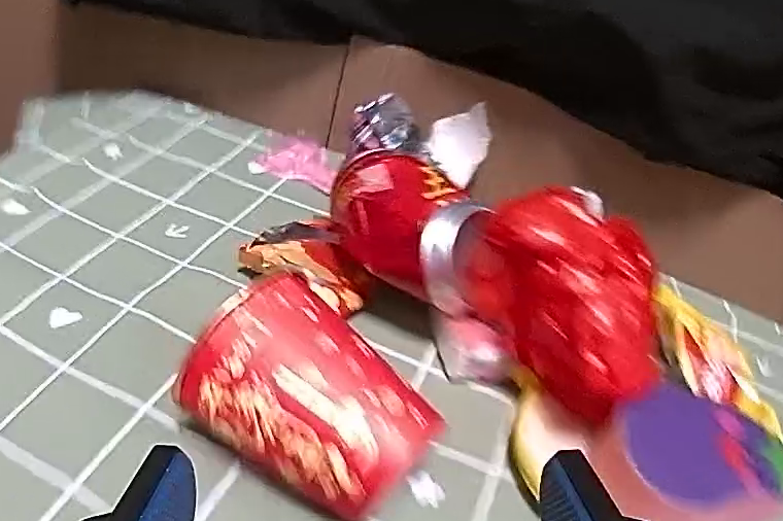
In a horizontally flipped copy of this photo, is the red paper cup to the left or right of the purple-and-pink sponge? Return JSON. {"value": "right"}
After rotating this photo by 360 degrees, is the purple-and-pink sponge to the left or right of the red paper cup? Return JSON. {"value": "right"}
